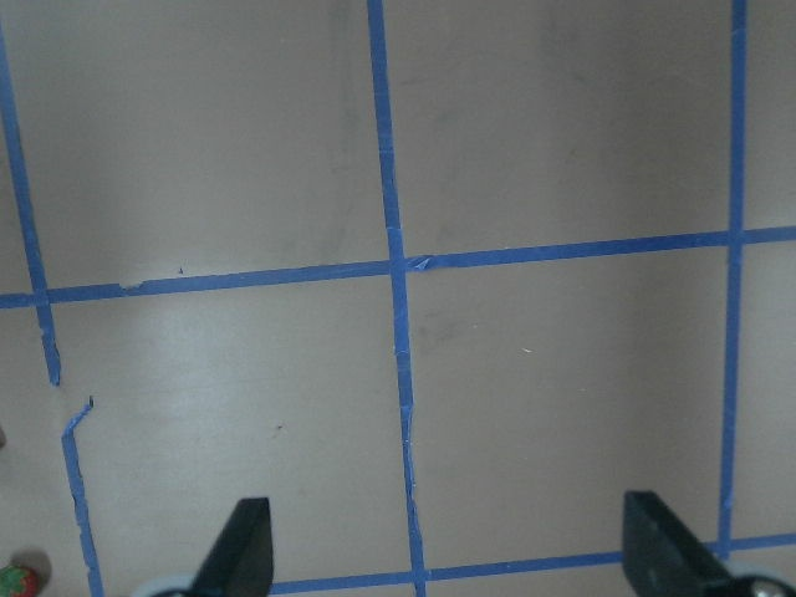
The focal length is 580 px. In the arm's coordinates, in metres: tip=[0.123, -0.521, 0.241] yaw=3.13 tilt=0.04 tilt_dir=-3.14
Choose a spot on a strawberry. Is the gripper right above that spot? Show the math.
Strawberry: pixel (18, 578)
Spot straight below the gripper: (408, 345)
Gap right in the image ≈ -0.284 m
Gap up in the image ≈ -0.159 m
Image right, in the arm's axes = (cos(yaw), sin(yaw)) = (cos(3.13), sin(3.13)) = (-1.000, 0.012)
Image up, in the arm's axes = (-sin(yaw), cos(yaw)) = (-0.012, -1.000)
Move = gap right × image right + gap up × image up = -0.284 × (-1.000, 0.012) + (-0.159) × (-0.012, -1.000) = (0.286, 0.156) m
Target = tip + move = (0.123, -0.521) + (0.286, 0.156) = (0.409, -0.365) m
Length of the move = √(0.286² + 0.156²) = 0.326 m
Lined up (within 0.02 m)? 0.326 ≥ 0.02, so no
